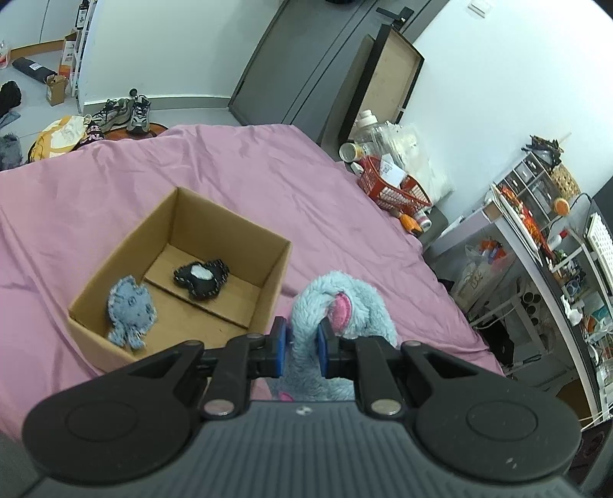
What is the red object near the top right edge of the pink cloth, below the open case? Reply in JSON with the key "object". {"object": "basket"}
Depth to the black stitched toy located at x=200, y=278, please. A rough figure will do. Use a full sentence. From the viewpoint of this photo, the black stitched toy located at x=200, y=278 is 315 mm away.
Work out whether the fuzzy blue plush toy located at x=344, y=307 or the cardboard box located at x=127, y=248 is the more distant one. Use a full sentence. In this photo, of the fuzzy blue plush toy located at x=344, y=307 and the cardboard box located at x=127, y=248, the more distant one is the cardboard box.
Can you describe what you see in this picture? A black gripper reaches over a bed with a pink sheet, where a fuzzy light blue plush toy sits beside an open cardboard box holding two small toys, with a cluttered desk on the right and shoes on the floor in the background.
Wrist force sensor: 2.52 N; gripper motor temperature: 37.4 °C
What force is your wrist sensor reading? 2.52 N
